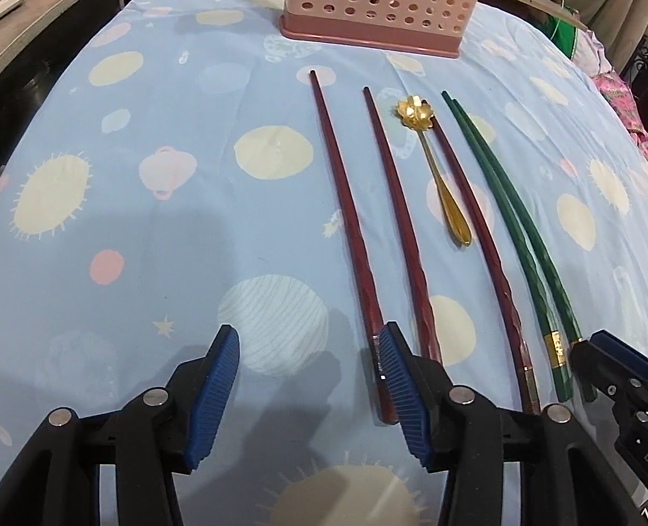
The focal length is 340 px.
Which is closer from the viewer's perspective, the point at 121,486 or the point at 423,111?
the point at 121,486

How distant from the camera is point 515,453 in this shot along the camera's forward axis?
0.219 ft

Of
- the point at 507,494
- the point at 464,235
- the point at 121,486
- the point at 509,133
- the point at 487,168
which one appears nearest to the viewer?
the point at 121,486

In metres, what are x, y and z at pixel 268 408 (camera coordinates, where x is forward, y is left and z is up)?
(0.131, 0.022, -0.060)

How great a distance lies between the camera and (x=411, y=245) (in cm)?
17.2

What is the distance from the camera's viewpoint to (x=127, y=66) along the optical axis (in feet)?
0.72

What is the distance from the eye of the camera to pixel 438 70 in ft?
0.86

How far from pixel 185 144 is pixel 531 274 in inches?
8.69

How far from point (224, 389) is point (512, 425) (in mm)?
86

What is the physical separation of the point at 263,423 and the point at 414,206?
13.7 centimetres

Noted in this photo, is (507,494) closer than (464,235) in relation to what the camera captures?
Yes

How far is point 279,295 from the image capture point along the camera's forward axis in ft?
0.51

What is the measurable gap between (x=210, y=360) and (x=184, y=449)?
35mm

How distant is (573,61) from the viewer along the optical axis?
2.182 feet

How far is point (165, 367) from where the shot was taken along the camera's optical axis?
0.433ft

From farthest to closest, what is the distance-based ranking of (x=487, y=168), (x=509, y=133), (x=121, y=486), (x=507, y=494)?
(x=509, y=133) → (x=487, y=168) → (x=507, y=494) → (x=121, y=486)

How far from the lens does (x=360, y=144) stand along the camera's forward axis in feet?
0.67

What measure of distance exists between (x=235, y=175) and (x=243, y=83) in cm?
9.1

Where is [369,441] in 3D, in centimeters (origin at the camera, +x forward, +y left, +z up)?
(12.9, -2.0, -7.5)

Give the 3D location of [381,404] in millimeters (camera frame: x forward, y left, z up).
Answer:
(137, -25, -61)

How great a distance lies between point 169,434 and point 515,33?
603 millimetres

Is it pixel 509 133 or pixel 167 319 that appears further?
pixel 509 133

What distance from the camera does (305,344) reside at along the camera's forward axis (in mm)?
146
